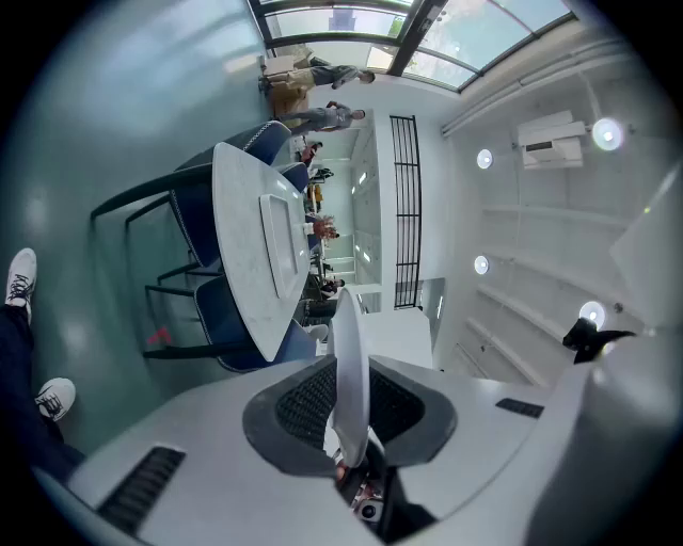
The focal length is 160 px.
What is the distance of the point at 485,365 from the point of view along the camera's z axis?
3723 mm

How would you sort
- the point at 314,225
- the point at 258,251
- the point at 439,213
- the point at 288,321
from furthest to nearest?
the point at 439,213 > the point at 314,225 > the point at 288,321 > the point at 258,251

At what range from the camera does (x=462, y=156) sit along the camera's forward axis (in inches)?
139.12

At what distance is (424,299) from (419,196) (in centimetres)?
338.0

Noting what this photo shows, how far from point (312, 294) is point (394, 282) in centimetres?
292.0

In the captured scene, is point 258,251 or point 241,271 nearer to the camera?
point 241,271

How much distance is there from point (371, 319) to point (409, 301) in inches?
61.52

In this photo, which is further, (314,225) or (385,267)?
(385,267)

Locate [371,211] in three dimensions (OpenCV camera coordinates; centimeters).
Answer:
(85.8, -197.8, 484.6)

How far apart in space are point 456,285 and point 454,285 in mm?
79

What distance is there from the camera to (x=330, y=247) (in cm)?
688.4

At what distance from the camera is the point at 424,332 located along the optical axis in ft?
12.440

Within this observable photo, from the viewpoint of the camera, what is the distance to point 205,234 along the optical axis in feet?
1.623

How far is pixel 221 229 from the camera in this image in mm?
272

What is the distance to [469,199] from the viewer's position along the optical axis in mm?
3894

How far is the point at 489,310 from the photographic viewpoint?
388.7 centimetres

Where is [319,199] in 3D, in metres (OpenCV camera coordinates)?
(-1.017, -3.039, 6.184)

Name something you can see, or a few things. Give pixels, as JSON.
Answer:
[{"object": "plate", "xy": [349, 342]}]
